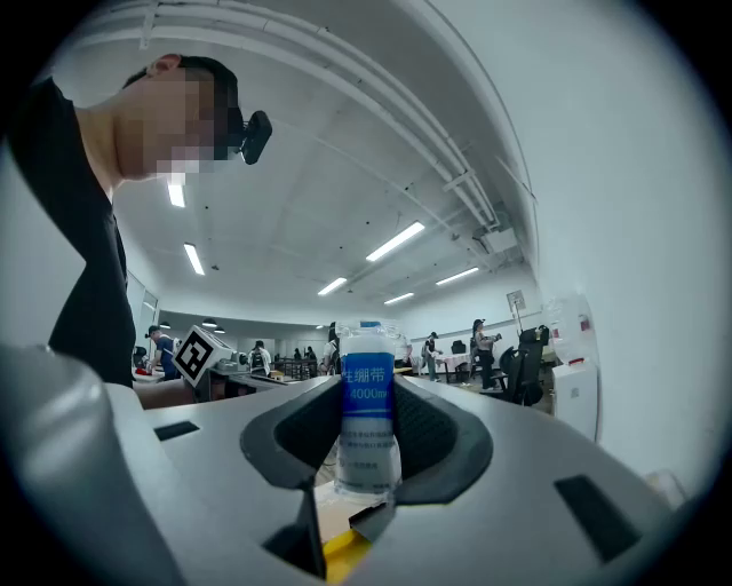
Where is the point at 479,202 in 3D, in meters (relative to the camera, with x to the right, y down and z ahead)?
(1.452, -1.173, 1.861)

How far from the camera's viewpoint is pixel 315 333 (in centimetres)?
564.8

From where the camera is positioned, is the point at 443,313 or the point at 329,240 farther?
the point at 443,313

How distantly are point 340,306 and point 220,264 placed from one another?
3942 mm

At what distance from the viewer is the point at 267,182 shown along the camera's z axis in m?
2.346

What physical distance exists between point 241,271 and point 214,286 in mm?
869

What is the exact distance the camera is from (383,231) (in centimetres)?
371.1

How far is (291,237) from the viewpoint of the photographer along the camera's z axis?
366.5cm

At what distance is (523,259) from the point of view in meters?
3.932

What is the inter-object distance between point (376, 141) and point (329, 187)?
3.550ft

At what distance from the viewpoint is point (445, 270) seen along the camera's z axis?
5.231 metres

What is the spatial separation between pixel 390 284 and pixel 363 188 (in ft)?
12.640

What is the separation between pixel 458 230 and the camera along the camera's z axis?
333.7cm

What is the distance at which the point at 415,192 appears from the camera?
2664 millimetres

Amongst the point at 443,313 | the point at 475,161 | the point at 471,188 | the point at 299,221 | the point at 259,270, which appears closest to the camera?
the point at 471,188

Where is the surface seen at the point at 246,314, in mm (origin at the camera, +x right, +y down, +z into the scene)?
(-3404, 602, 4302)

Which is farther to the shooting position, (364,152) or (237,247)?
(237,247)

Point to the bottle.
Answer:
(367, 394)
